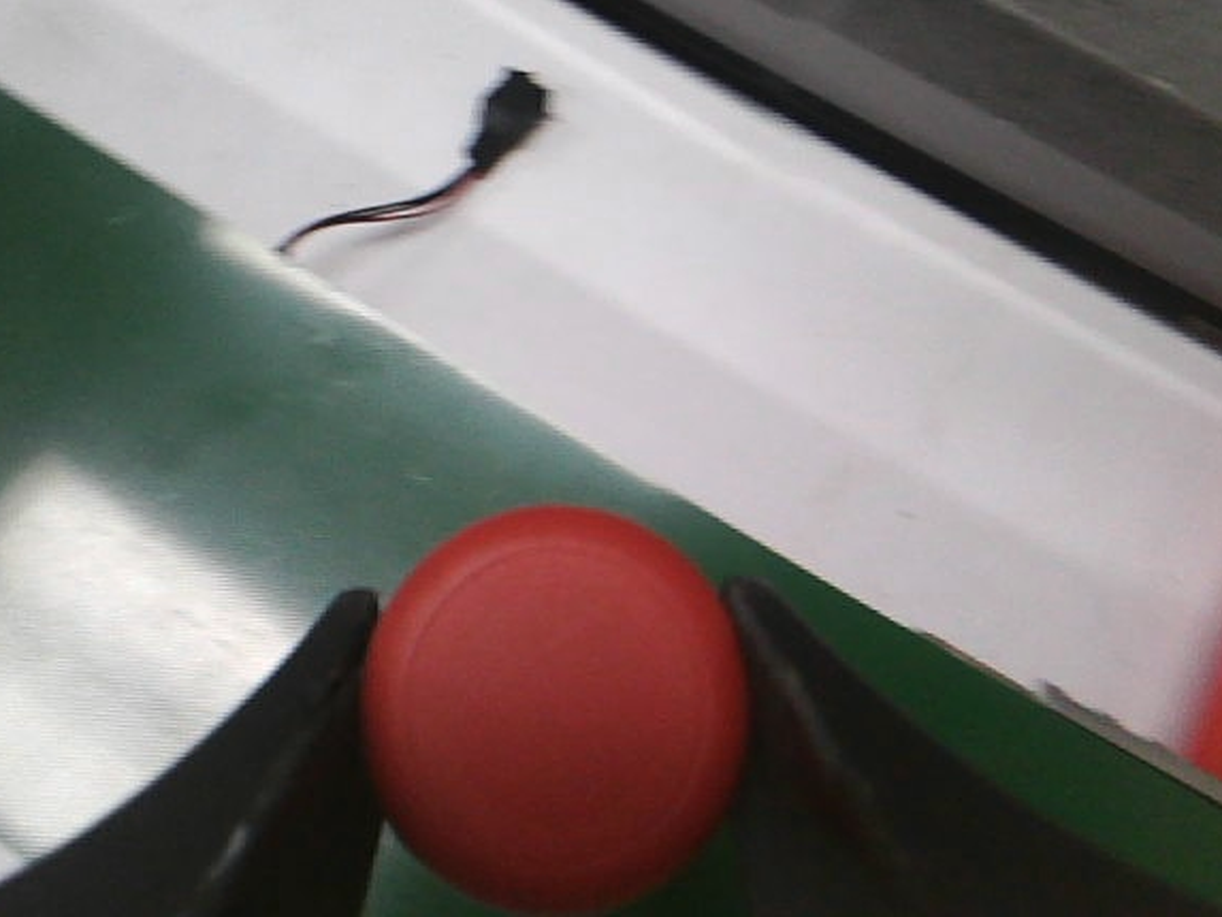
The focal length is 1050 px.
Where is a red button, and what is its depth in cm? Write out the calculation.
Pixel: (555, 683)
Opposite edges: (363, 709), (745, 709)
Span in the image = 745 - 363 = 382 px
Actual span ≈ 3.4 cm
Distance = focal length · actual span / span in the image = 1050 · 3.4 / 382 = 9.3 cm
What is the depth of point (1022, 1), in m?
0.31
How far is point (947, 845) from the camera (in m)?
0.07
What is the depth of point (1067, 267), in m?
0.39
